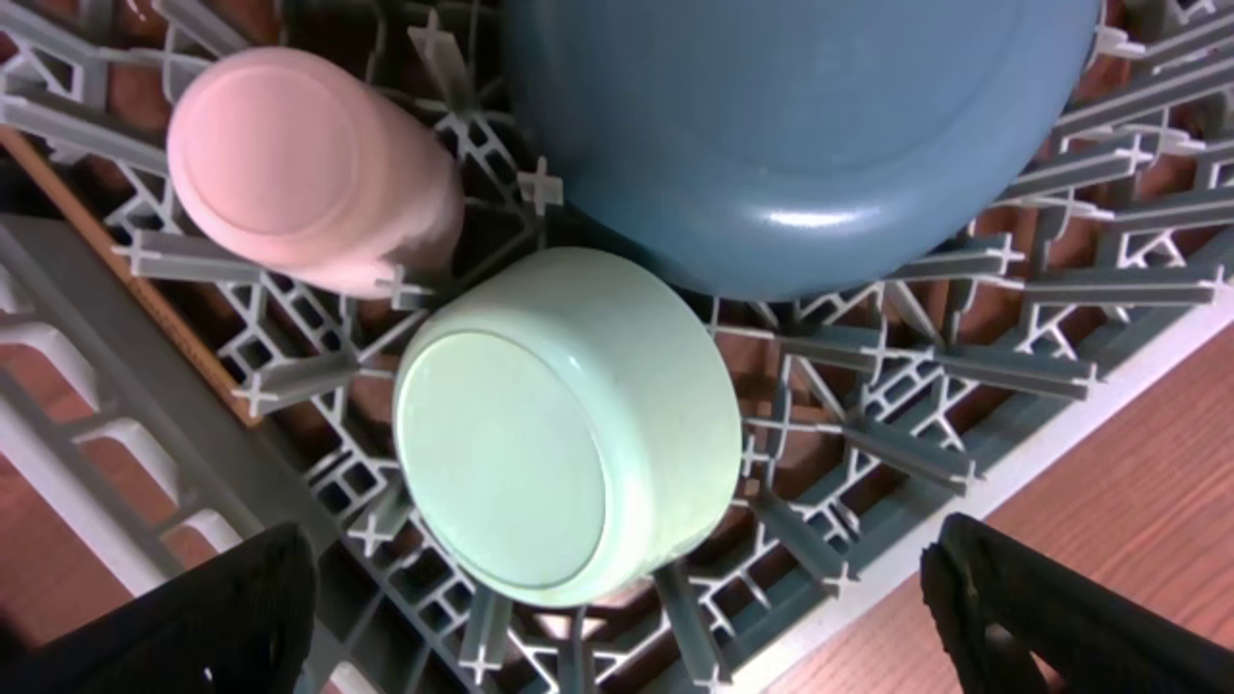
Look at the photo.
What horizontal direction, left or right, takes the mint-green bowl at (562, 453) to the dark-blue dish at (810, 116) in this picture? Right
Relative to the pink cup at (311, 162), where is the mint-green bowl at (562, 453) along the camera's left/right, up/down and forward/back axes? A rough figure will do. 3 inches to the right / 3 inches down / 0 inches forward
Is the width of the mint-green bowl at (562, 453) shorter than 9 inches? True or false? True
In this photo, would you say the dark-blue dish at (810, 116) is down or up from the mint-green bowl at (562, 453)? Up
